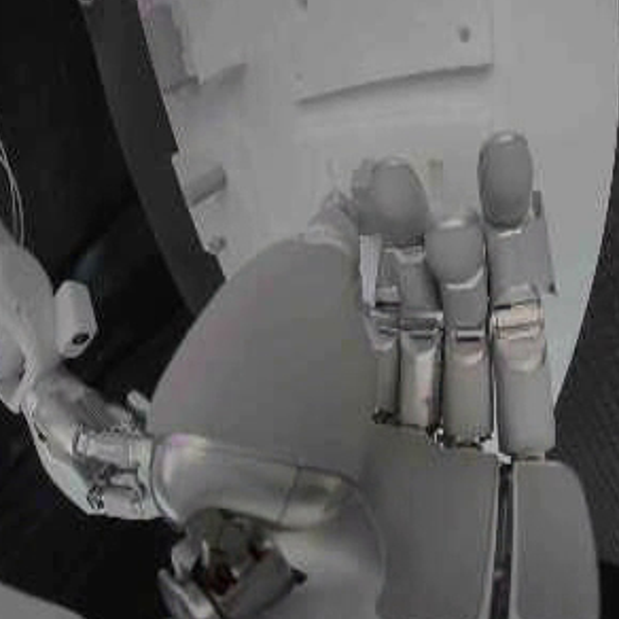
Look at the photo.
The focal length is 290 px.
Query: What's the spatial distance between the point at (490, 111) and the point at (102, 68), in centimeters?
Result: 64.5
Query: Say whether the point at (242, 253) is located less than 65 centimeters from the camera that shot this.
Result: yep
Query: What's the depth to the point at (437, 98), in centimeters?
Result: 9.9
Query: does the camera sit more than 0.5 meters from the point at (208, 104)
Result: nope
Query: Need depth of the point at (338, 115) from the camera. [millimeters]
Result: 135
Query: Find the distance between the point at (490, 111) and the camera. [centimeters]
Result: 8.7
